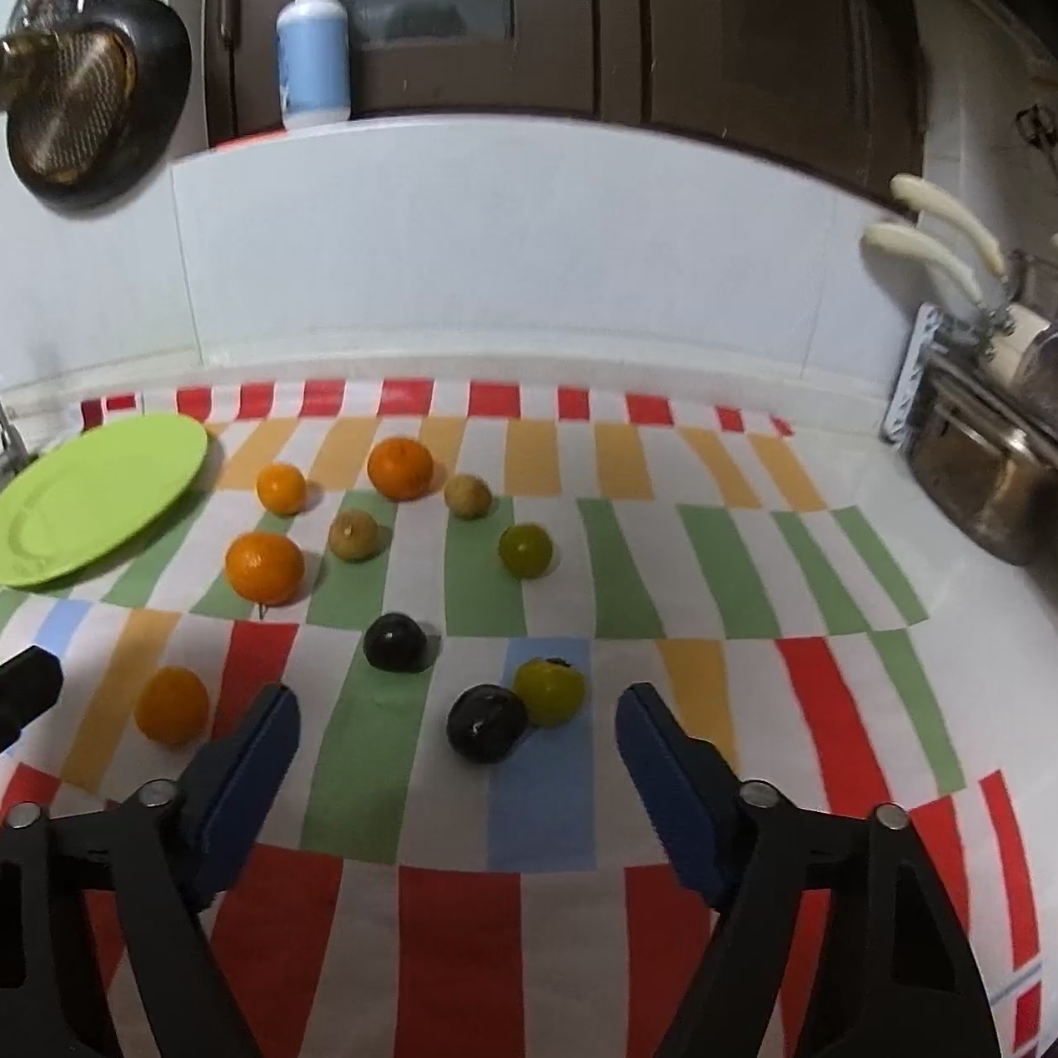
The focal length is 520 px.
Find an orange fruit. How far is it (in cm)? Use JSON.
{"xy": [401, 468], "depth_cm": 30.3}
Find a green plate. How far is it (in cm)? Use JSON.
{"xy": [96, 491], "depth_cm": 33.5}
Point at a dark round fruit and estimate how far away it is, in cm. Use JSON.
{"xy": [484, 724], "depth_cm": 17.9}
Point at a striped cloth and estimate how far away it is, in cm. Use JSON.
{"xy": [419, 901], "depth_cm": 14.6}
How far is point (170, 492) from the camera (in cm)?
30.6
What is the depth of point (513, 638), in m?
0.238
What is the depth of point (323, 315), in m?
0.406
